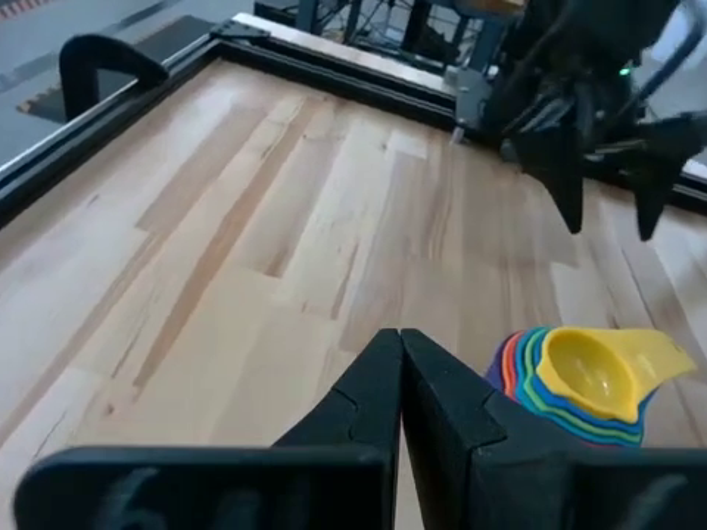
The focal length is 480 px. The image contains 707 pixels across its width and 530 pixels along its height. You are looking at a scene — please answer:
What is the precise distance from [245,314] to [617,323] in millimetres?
312

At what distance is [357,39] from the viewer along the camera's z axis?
265.2 cm

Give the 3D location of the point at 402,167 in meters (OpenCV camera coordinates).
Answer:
(0.052, -0.104, 0.507)

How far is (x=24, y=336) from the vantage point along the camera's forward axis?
266 millimetres

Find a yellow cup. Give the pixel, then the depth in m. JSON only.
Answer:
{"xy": [589, 373], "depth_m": 0.259}

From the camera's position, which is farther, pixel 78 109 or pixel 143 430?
pixel 78 109

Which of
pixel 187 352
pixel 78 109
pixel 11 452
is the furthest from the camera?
pixel 78 109

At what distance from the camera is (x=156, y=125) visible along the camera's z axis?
45.0 centimetres

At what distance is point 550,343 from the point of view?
0.849ft

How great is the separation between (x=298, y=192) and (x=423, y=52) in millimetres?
2630

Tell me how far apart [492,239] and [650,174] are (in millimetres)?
139

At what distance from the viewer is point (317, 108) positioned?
559 mm

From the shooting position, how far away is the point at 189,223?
36.4 cm

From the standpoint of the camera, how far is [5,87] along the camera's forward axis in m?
1.94

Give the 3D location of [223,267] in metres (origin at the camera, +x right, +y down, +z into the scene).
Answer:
(-0.093, 0.002, 0.341)

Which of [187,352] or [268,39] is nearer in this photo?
[187,352]

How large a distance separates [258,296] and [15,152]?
1.78m

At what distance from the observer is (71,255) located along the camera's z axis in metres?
0.32
